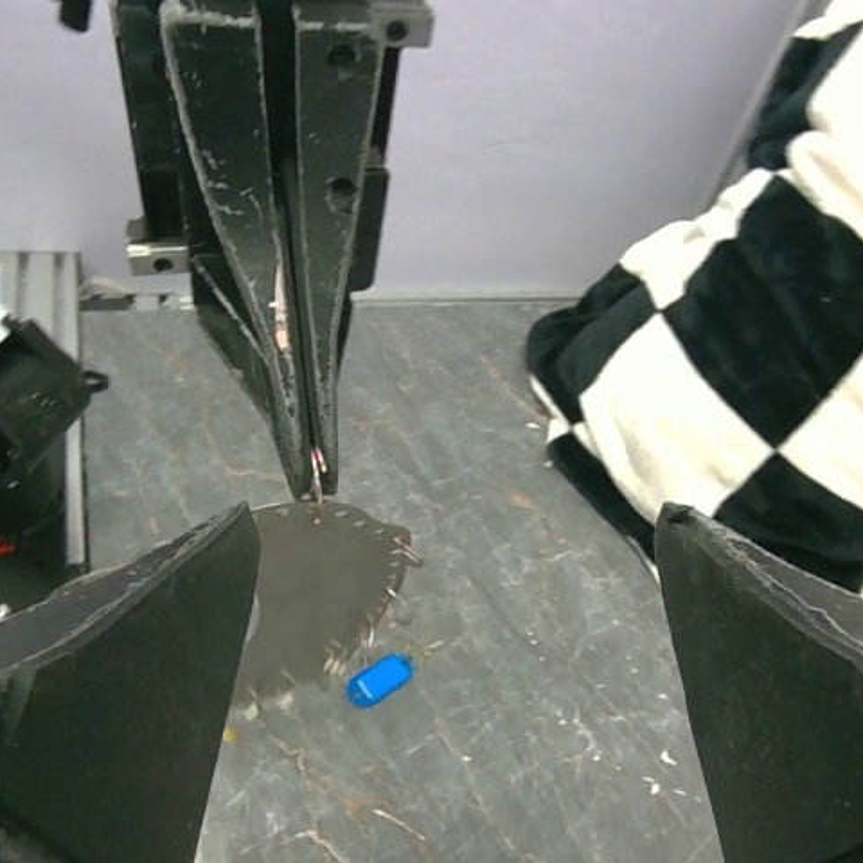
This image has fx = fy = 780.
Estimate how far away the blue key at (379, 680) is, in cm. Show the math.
Physical size ≈ 4.4 cm
Edges: (351, 699), (408, 661)
Apparent size = √((408 − 351)² + (699 − 661)²) = 69 px
Distance from the camera = focal length × physical size ÷ apparent size = 780 × 4.4 ÷ 69 = 49.7 cm
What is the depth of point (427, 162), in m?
0.793
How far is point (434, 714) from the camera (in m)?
0.507
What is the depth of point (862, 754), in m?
0.074
